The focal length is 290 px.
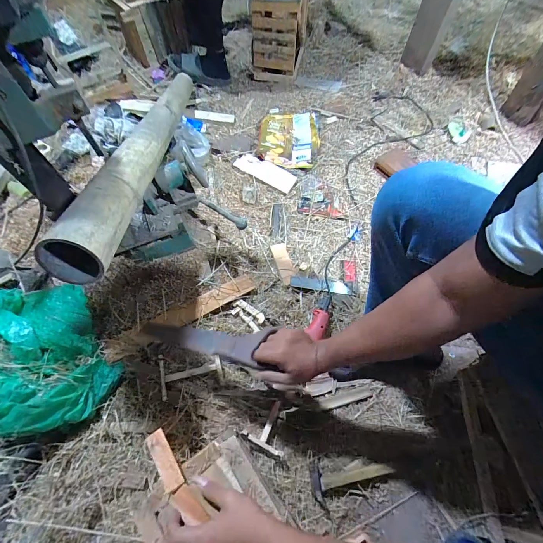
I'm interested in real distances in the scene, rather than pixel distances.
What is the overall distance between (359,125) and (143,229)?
98.3 centimetres

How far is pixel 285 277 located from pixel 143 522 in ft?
1.963

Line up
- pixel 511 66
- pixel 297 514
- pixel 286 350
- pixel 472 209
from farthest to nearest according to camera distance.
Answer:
pixel 511 66, pixel 297 514, pixel 286 350, pixel 472 209

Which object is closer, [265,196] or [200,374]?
[200,374]

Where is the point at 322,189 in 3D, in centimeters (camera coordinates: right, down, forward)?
(18.1, -29.4, 103.5)

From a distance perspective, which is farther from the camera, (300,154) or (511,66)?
(511,66)

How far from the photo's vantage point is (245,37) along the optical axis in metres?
1.524

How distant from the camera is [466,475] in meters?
0.629

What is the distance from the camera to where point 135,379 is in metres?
0.660

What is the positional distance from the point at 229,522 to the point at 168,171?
67.1cm

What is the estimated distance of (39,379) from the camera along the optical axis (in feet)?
1.840

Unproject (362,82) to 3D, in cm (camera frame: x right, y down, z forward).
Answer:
(41.5, -86.8, 134.2)

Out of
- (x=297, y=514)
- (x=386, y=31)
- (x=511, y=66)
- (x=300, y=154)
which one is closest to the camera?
(x=297, y=514)

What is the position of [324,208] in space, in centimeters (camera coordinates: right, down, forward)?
(18.3, -21.8, 99.8)

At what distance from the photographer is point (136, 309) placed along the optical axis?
2.467ft

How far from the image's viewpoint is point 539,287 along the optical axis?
0.291 meters

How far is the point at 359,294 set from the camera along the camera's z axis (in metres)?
0.829

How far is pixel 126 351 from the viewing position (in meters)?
0.674

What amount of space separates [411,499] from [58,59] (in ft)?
6.092

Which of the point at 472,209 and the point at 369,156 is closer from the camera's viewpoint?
the point at 472,209

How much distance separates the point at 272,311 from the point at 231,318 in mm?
115

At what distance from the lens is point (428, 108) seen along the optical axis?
1.237 metres

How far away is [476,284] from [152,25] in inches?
62.35
